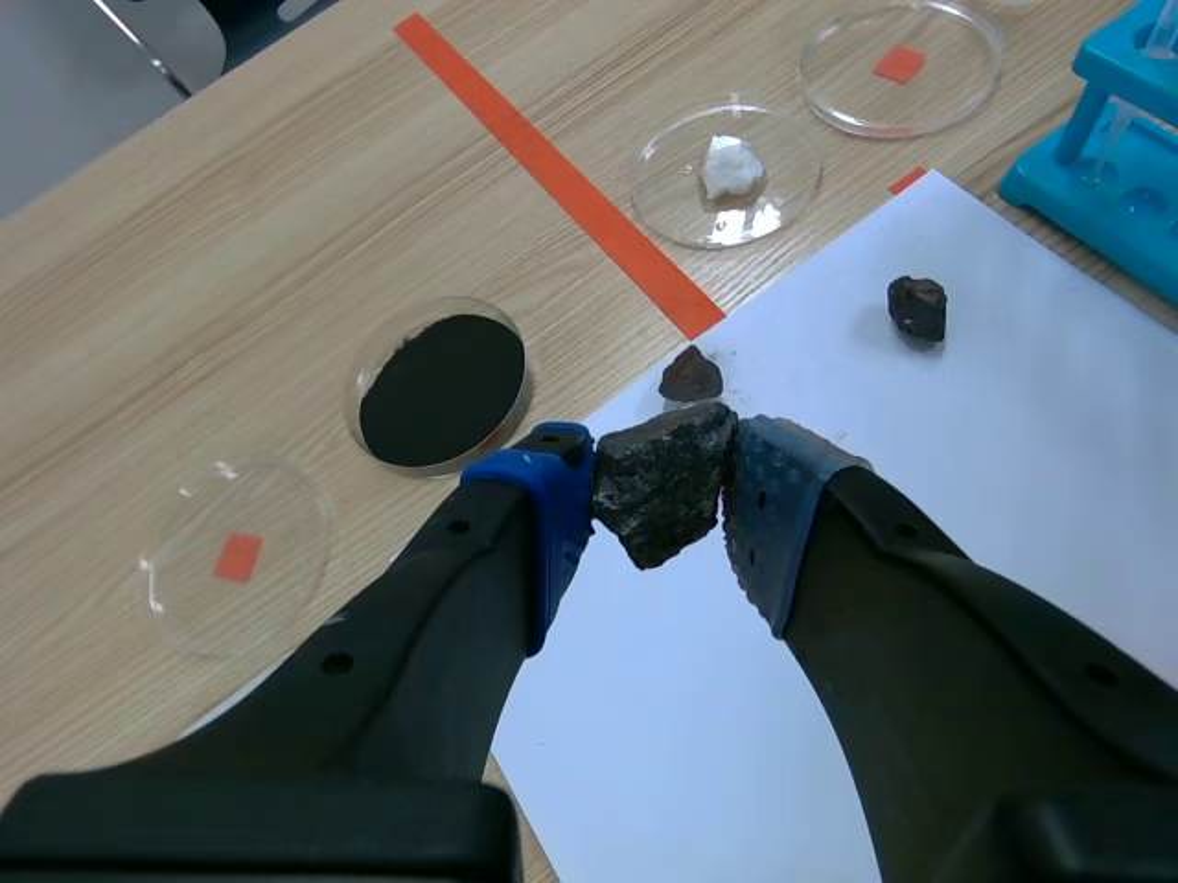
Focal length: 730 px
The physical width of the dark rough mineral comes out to 1 inch.
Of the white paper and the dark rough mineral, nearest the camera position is the dark rough mineral.
